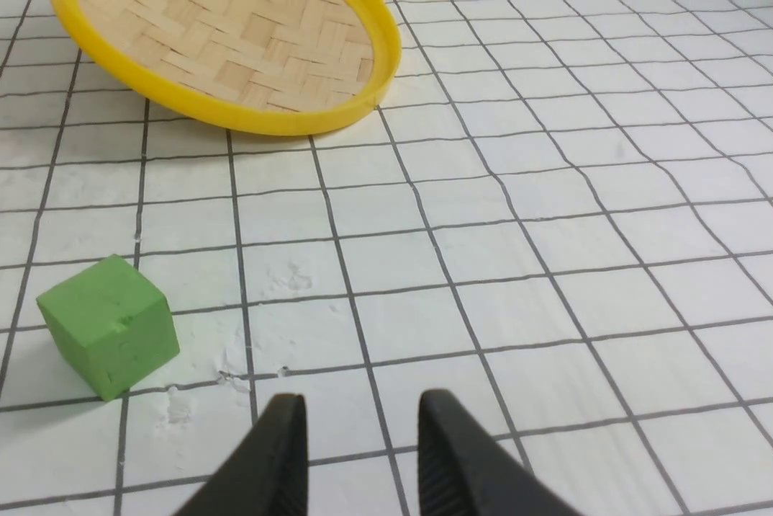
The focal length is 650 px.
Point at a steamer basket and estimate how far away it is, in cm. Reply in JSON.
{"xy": [272, 67], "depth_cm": 41.2}
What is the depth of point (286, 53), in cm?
42.6
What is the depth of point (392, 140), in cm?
38.4
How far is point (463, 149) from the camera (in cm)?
37.9
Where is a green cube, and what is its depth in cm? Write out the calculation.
Location: (106, 312)
Edge pixels: (79, 273), (146, 376)
Size in pixels = √((146 - 79)² + (376 - 273)²) = 123 px
True size ≈ 4.7 cm
Depth = focal length · true size / size in pixels = 650 · 4.7 / 123 = 24.8 cm
